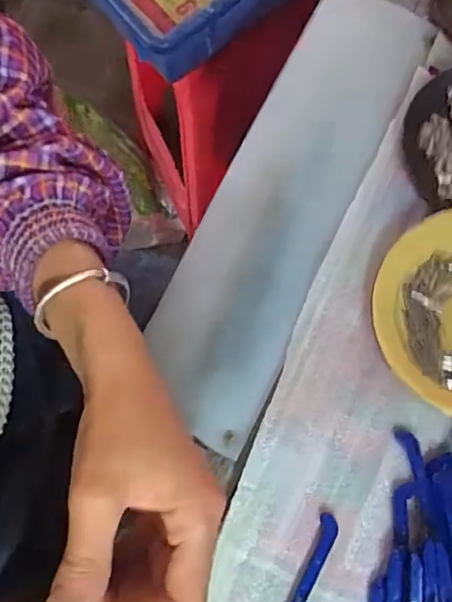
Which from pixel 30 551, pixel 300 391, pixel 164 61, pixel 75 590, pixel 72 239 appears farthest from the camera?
pixel 164 61

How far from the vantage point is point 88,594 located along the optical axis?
0.705 feet

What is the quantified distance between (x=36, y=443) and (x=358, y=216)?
0.959 feet

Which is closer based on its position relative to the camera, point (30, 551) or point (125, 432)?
point (125, 432)

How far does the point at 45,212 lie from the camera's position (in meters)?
0.288

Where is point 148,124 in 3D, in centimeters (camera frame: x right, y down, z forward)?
(-12.0, -27.6, 89.1)

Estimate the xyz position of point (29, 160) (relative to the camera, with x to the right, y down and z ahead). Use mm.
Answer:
(-97, -69, 281)

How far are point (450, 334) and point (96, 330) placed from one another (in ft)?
0.745

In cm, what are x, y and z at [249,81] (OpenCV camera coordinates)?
(2.9, -24.9, 64.0)

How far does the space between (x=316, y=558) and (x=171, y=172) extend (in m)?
0.694

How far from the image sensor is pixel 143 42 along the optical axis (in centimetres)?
53.7

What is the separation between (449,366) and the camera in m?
0.334

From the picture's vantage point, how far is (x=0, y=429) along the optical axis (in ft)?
1.201

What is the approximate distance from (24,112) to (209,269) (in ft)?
0.456

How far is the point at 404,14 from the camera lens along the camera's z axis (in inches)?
16.02

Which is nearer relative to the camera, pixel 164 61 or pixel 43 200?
pixel 43 200

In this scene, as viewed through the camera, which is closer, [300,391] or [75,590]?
[75,590]

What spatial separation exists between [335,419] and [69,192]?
0.201m

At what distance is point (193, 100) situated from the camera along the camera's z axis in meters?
0.674

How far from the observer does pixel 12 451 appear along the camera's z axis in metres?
0.405

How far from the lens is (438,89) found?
0.385 metres

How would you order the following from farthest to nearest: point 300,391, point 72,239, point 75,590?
point 300,391 → point 72,239 → point 75,590

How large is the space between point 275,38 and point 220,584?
542 millimetres
